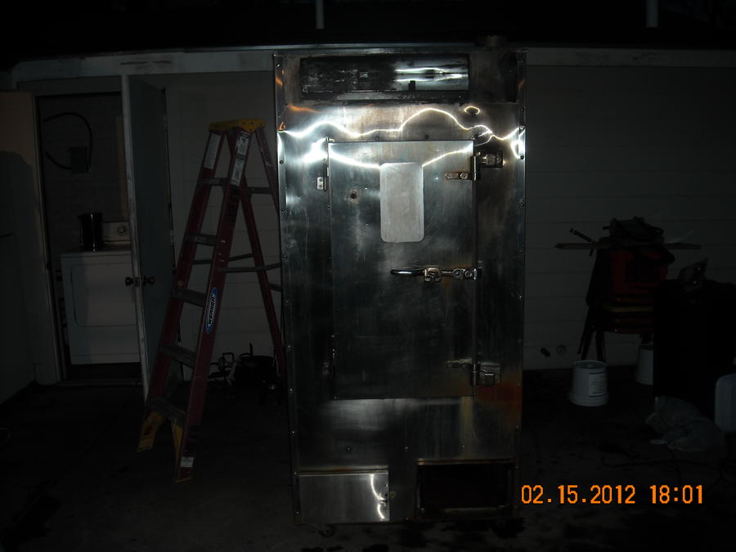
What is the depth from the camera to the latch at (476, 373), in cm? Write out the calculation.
Opposite edges: (447, 365), (500, 373)
Physical span parallel to the image plane ≈ 20.6 cm
Span in pixels = sqrt((500 - 447)^2 + (373 - 365)^2) = 54 px
Focal length ≈ 740 px
Distance from the camera = focal length * physical span / span in pixels = 740 * 20.6 / 54 = 282.3 cm
